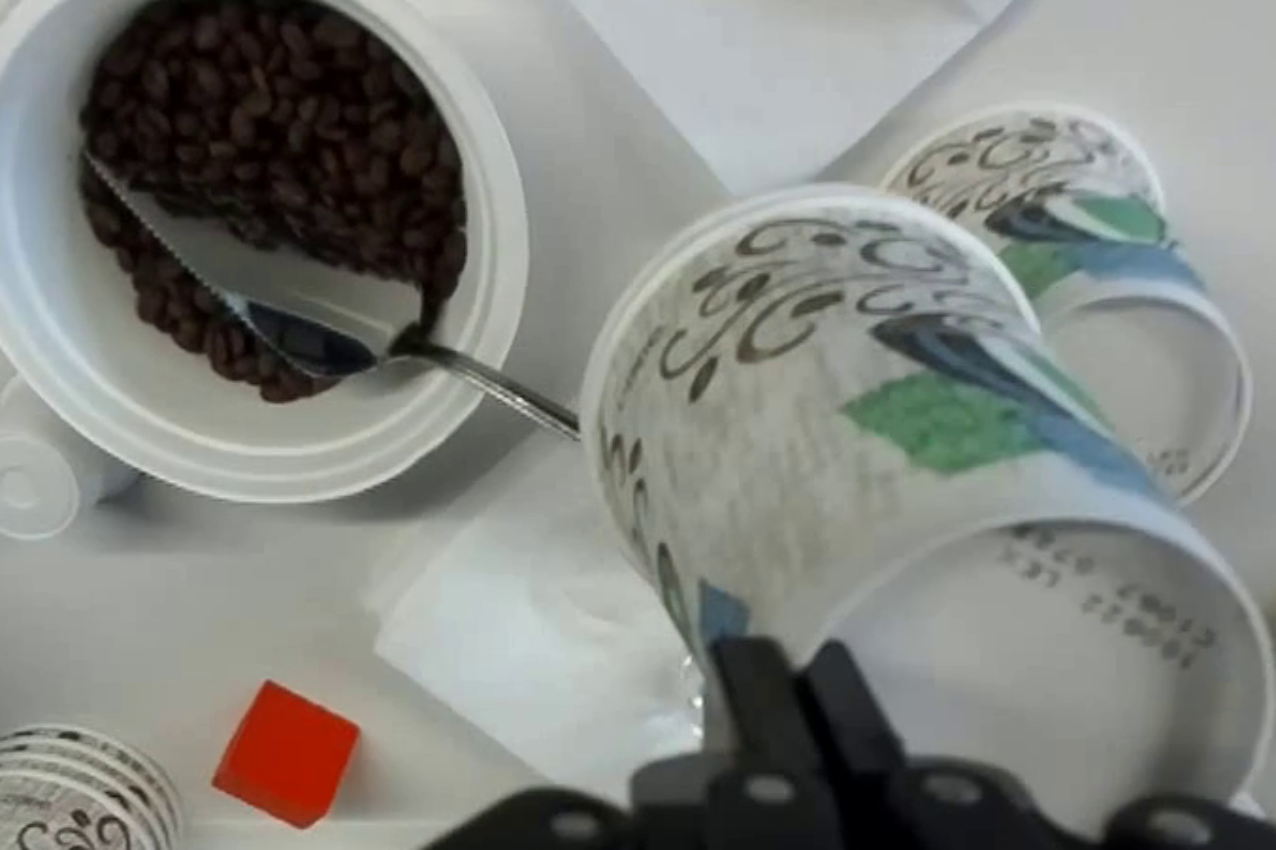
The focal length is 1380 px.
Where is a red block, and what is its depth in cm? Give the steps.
Position in the image: (291, 749)
Opposite edges: (264, 808), (316, 704)
Span in pixels = √((316 - 264)² + (808 - 704)²) = 116 px
True span ≈ 4.2 cm
Distance from the camera = focal length · true span / span in pixels = 1380 · 4.2 / 116 = 50.0 cm
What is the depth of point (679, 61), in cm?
38.0
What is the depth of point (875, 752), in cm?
13.8
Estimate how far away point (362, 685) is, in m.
0.510
